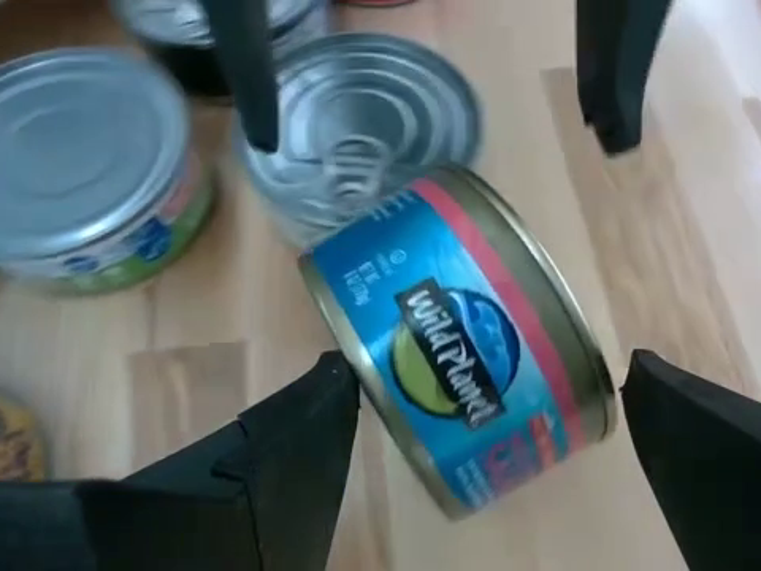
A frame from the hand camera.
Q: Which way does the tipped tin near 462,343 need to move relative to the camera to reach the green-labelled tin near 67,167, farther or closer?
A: Farther
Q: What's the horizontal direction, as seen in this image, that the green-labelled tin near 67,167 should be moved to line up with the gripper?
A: Right
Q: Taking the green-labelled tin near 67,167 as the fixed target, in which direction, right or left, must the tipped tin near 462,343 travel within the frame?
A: Left
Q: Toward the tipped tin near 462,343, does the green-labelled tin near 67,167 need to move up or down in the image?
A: Down
